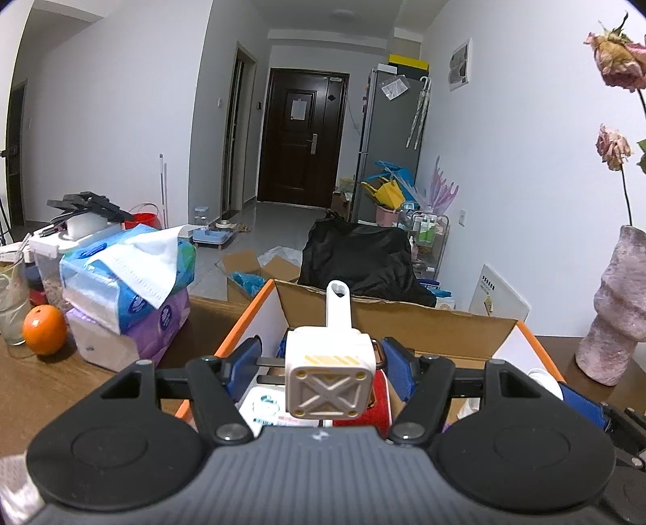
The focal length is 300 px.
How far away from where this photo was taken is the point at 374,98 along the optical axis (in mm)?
2398

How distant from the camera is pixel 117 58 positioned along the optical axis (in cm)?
179.0

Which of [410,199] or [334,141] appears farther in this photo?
[334,141]

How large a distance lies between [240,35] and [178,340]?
11.543 feet

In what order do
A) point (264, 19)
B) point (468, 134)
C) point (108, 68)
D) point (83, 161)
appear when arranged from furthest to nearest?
point (264, 19)
point (83, 161)
point (108, 68)
point (468, 134)

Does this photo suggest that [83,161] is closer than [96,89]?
No

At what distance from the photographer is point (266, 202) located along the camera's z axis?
175.09 inches

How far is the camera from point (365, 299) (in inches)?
13.82

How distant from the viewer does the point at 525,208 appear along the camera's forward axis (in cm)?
97.3

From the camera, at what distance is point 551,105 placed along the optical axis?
2.448ft

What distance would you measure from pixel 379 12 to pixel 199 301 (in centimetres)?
371.1

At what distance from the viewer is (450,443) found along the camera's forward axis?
0.052m

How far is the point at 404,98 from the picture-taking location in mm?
2376

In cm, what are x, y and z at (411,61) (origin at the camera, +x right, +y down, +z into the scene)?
(87.1, -201.9, 233.4)

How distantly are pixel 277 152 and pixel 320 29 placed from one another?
78.33 inches

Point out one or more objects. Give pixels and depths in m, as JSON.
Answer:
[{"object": "white cube", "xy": [328, 373], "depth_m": 0.114}, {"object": "cardboard box", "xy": [441, 323], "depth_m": 0.347}, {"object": "dark door", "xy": [299, 109], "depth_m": 3.974}, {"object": "white panel", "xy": [498, 296], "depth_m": 1.098}, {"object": "white packet", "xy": [263, 407], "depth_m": 0.211}]

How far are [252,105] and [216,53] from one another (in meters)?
1.403

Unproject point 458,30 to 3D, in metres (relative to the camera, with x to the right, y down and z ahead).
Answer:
(1.015, -1.779, 1.549)
